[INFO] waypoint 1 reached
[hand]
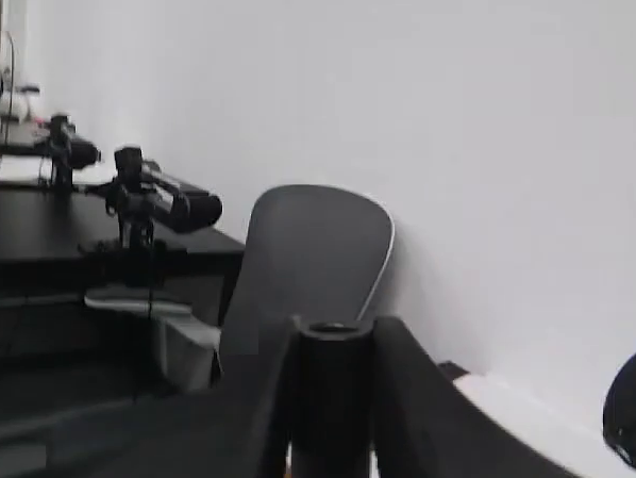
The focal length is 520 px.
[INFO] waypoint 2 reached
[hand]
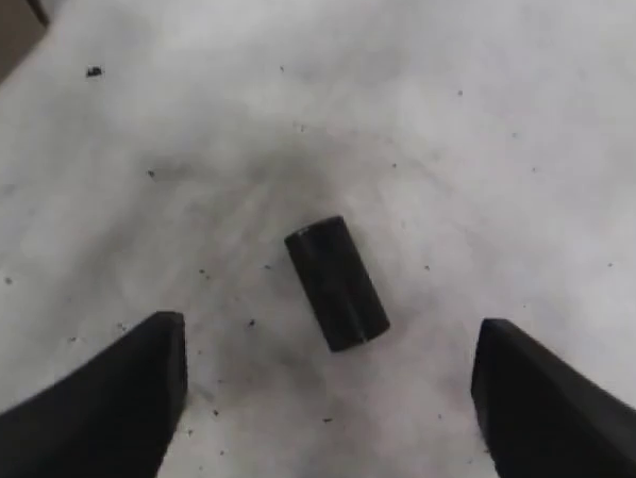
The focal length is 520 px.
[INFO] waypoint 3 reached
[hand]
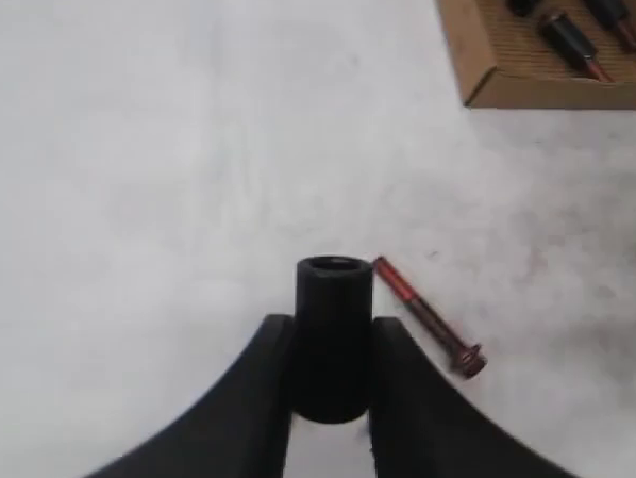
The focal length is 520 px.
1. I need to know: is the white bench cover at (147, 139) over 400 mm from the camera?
no
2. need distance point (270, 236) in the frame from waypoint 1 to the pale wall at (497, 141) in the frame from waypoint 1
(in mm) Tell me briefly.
Approximately 588 mm.
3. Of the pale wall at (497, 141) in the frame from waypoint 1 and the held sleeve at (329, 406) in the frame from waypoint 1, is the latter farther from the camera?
no
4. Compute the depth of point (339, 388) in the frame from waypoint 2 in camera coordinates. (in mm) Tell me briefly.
147 mm or so.
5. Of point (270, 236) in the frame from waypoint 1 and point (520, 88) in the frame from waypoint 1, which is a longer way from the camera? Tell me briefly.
Point (270, 236) in the frame from waypoint 1 sits farther back.
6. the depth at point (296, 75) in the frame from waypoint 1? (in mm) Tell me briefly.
Approximately 1332 mm.
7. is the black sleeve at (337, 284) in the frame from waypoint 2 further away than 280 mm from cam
no
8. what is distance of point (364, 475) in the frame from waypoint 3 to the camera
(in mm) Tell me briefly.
245 mm, roughly.
